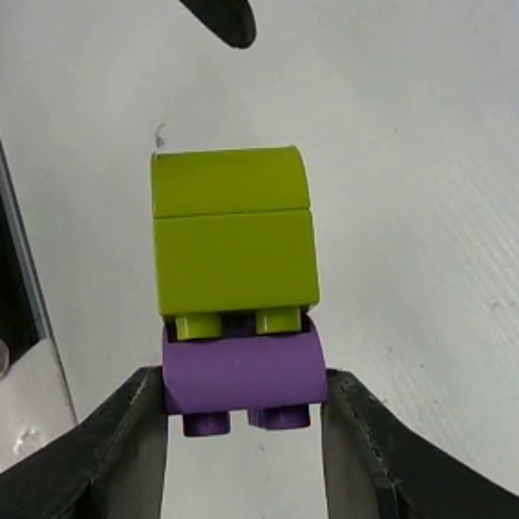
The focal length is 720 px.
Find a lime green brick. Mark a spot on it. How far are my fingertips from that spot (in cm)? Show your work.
Where the fingertips would meet: at (244, 384), depth ~ 14.9 cm
Lime green brick: at (236, 260), depth ~ 14.1 cm
Forward = object depth - fingertip depth = 14.1 - 14.9 = -0.8 cm
Right of the fingertips ~ -0.1 cm
Down from the fingertips ~ -2.5 cm
Distance = sqrt(forward**2 + right**2 + down**2) = sqrt((-0.8)**2 + (-0.1)**2 + (-2.5)**2) = 2.6 cm
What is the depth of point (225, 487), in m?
0.383
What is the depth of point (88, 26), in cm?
54.7
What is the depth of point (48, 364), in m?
0.489
